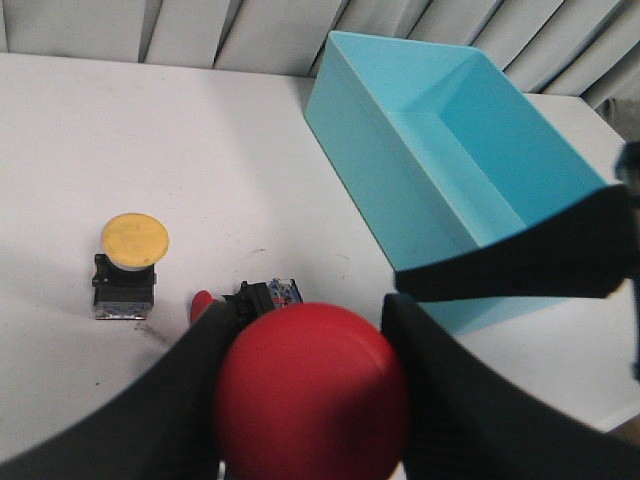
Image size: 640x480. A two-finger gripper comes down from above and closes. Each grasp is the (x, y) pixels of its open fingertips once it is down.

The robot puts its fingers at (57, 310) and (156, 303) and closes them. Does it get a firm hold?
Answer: No

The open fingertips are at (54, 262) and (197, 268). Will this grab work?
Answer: Yes

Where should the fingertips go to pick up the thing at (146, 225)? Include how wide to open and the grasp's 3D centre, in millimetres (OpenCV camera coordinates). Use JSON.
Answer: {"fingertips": [[77, 256], [178, 272]], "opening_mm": 58, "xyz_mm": [-117, 28, 301]}

